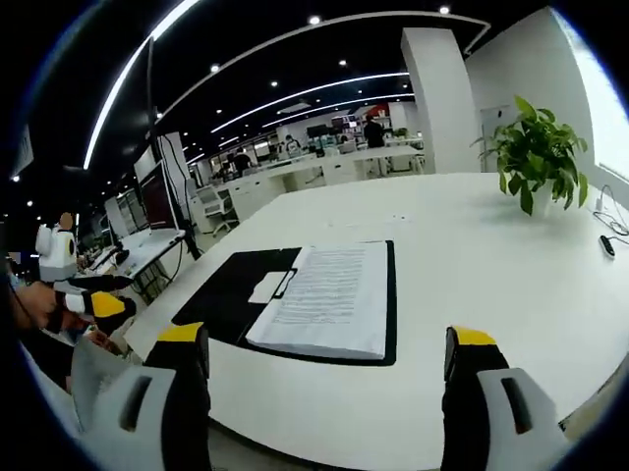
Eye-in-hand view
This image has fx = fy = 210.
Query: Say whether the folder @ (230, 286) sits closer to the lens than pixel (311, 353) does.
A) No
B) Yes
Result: A)
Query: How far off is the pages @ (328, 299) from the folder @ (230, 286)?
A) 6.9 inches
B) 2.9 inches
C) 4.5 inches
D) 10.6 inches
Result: D)
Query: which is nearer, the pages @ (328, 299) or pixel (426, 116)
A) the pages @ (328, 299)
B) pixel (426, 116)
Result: A)
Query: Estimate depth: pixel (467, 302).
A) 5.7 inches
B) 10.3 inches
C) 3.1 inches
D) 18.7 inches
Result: B)
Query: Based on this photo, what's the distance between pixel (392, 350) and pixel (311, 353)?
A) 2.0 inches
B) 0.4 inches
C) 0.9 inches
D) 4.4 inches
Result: D)
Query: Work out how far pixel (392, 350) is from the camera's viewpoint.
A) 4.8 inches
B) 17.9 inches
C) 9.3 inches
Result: C)
